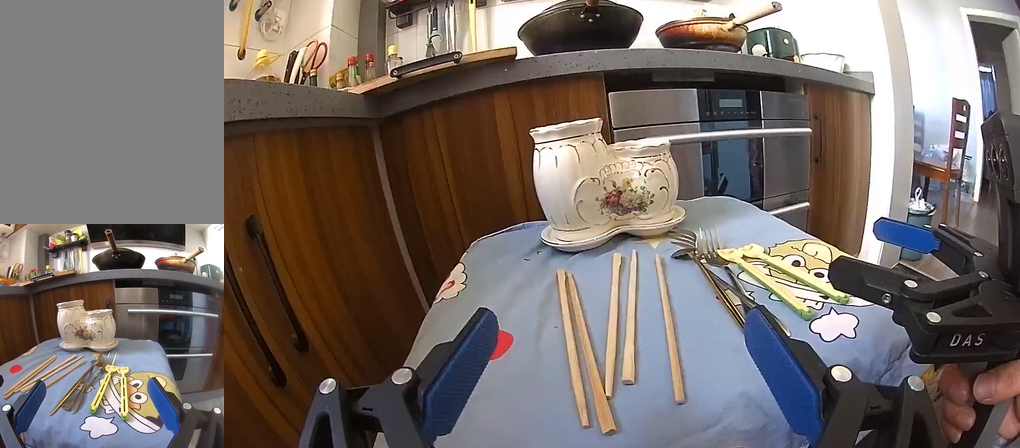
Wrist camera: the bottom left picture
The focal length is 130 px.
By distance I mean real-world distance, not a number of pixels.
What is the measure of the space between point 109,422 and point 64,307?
0.997 ft

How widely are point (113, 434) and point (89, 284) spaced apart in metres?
0.582

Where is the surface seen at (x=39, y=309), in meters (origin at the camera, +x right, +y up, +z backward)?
(-0.403, 0.159, -0.615)

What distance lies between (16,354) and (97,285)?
1.714 ft

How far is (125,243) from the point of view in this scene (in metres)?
0.906

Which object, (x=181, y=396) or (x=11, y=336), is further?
(x=181, y=396)

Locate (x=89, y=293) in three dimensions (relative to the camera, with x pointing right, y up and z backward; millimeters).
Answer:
(-105, 203, -569)

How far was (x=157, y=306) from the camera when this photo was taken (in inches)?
21.71

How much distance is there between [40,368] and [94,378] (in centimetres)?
13.8

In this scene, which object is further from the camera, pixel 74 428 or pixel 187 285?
pixel 187 285

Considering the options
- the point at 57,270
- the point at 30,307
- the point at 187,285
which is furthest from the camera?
the point at 57,270

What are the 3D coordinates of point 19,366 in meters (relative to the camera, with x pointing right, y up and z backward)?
(-0.240, -0.078, -0.258)

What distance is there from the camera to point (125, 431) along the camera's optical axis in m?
0.116

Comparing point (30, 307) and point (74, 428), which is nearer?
point (74, 428)

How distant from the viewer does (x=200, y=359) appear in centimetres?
58.0

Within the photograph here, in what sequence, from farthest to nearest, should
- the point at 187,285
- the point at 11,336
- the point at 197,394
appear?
the point at 197,394, the point at 187,285, the point at 11,336

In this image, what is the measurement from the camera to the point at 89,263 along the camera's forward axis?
1035 millimetres

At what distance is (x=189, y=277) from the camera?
46.7cm

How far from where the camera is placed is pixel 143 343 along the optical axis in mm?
410

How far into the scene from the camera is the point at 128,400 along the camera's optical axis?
0.171m

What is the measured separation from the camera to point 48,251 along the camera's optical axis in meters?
0.916

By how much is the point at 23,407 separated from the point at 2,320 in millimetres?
559
